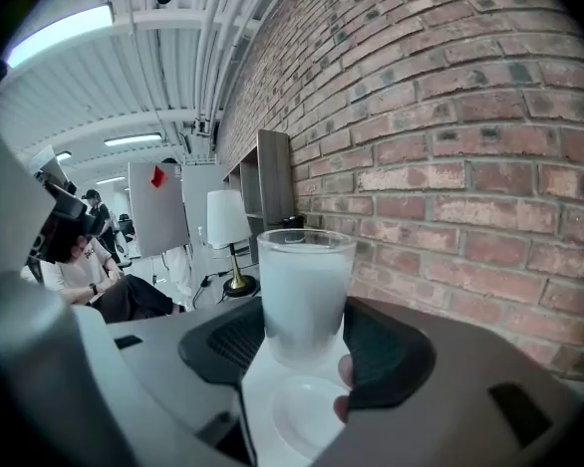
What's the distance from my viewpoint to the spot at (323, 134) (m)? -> 0.394
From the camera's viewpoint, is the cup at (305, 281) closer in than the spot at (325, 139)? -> yes
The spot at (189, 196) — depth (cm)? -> 141.6
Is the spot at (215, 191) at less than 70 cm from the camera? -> yes
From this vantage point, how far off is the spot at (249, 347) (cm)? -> 7.6
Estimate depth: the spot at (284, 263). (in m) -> 0.067
